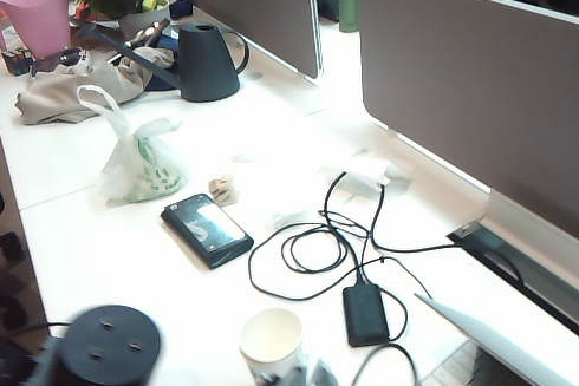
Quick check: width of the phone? ~80 mm
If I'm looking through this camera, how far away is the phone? ~848 mm
